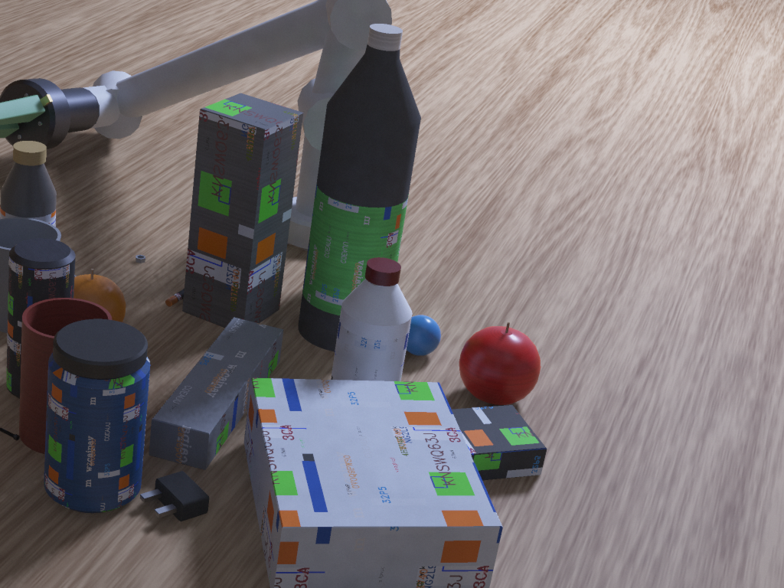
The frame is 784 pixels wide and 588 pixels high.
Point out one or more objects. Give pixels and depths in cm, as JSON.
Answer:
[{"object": "plug", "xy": [178, 497], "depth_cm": 102.6}, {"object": "ball", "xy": [423, 335], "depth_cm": 129.5}]

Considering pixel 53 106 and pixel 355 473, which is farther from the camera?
pixel 53 106

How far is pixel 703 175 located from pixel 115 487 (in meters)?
1.165

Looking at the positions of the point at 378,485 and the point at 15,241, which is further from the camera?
the point at 15,241

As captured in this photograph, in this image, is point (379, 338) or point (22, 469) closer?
point (22, 469)

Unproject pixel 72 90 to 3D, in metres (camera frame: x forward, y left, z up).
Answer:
(1.584, 0.378, 0.240)

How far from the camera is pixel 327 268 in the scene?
1.269m

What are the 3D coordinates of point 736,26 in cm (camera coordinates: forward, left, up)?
(279.2, -71.8, 55.7)

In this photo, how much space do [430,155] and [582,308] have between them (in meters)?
0.445

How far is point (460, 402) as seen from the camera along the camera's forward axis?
4.102ft

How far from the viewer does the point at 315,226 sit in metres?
1.270

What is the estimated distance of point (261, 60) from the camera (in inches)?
58.80

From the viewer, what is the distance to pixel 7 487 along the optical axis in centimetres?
103.4

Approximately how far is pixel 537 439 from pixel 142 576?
370 mm

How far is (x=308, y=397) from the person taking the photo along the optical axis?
3.585 feet

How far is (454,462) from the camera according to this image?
1.039 metres

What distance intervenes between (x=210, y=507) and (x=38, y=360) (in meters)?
0.177

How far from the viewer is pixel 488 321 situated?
1407 millimetres
